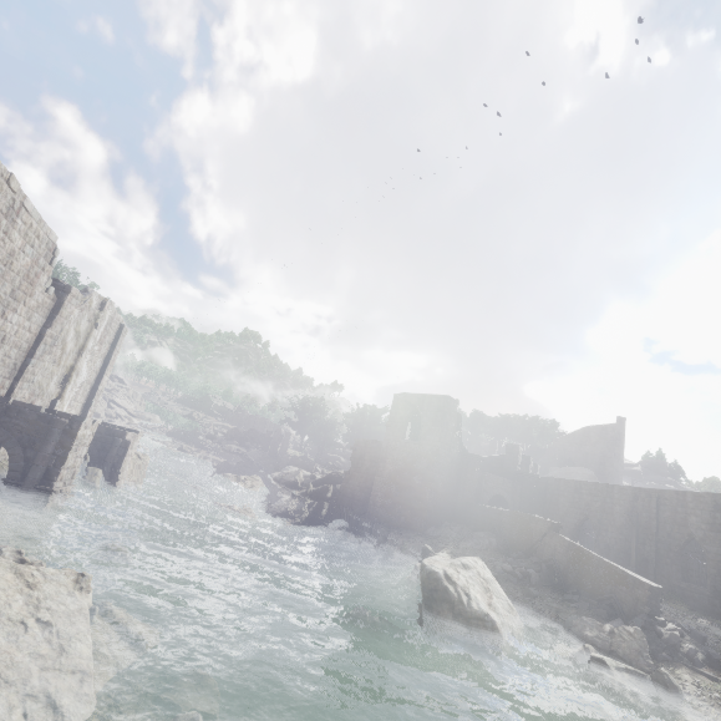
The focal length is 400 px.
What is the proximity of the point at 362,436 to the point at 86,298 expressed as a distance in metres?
53.9

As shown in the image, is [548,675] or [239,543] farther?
[239,543]

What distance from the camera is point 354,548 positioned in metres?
27.1

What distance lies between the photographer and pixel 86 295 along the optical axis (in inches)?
853

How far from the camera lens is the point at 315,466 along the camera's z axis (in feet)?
169

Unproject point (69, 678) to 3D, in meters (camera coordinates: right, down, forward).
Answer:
(-5.15, 5.66, 7.17)

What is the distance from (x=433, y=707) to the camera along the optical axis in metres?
11.8

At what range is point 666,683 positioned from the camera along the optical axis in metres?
13.2

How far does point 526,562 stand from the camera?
935 inches

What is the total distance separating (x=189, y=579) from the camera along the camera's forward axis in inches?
614

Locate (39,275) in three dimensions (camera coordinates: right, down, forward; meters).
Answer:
(-13.12, -3.40, 16.80)

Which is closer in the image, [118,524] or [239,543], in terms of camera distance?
[118,524]

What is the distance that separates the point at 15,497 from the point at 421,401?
89.2ft

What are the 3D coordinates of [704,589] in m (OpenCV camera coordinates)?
(21.07, 14.11, 23.54)

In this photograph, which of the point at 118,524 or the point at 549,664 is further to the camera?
the point at 118,524

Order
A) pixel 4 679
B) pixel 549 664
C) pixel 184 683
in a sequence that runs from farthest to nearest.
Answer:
pixel 549 664
pixel 184 683
pixel 4 679

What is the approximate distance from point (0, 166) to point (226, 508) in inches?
957

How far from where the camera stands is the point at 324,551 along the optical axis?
26330mm

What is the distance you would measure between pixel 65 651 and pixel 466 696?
11.7m

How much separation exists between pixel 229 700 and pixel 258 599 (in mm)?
7022

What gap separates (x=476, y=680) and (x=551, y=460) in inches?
2360

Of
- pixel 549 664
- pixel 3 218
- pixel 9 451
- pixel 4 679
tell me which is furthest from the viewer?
pixel 9 451

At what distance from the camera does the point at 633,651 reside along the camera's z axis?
1481 centimetres
